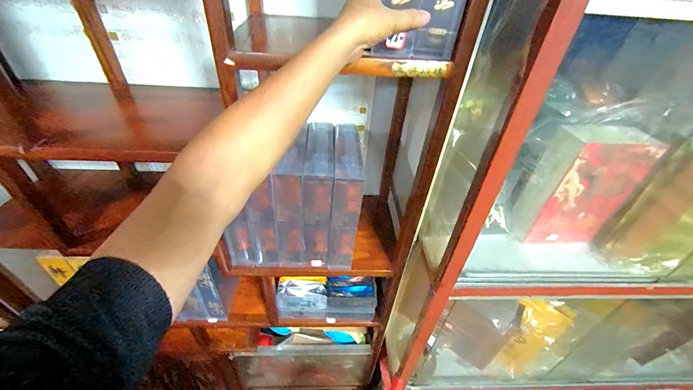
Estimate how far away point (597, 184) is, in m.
0.56
